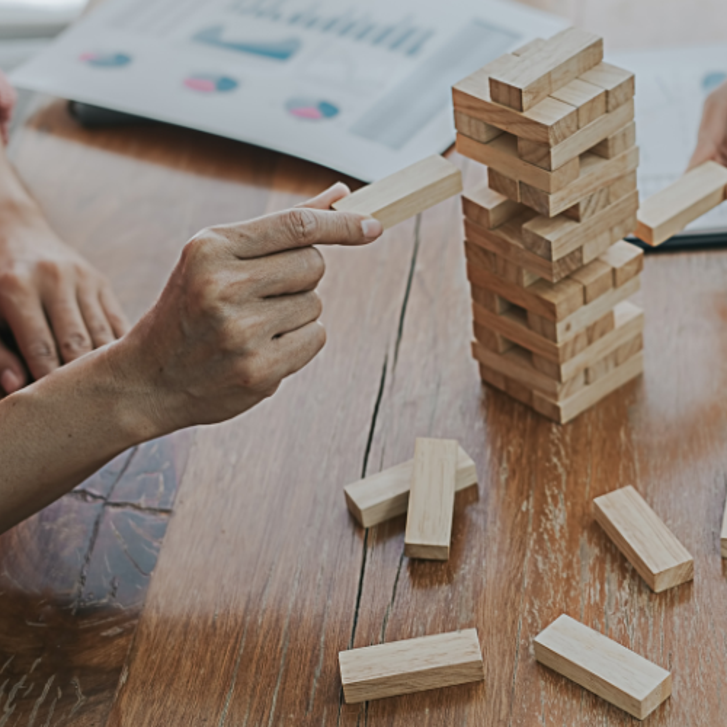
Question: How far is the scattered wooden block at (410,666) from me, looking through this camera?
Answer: I'd say 72.1 cm.

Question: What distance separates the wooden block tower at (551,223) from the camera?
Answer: Maybe 79.0 cm.

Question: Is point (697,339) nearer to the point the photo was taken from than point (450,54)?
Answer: yes

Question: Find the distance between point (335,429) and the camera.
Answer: The depth is 84.3 cm.

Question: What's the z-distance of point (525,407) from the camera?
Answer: Roughly 85.9 cm from the viewpoint.

